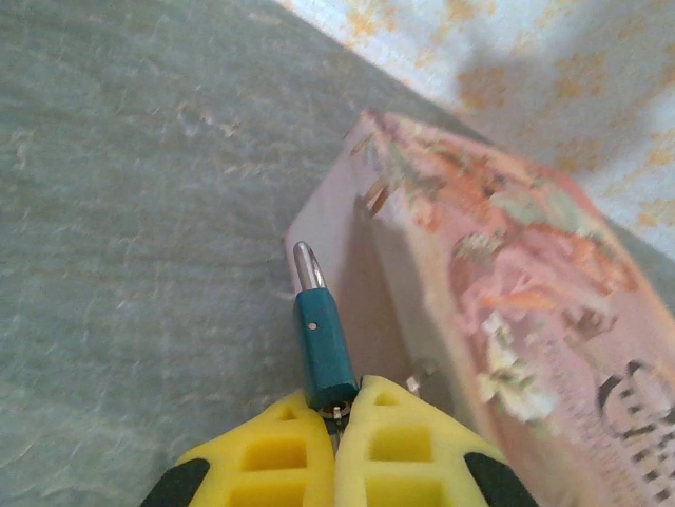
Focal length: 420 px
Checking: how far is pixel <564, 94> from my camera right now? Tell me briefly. 432 mm from the camera.
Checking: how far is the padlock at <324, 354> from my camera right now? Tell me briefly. 83 mm from the camera.
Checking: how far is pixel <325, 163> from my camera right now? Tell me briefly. 291 mm from the camera.
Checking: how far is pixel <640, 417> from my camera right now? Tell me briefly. 151 mm from the camera.
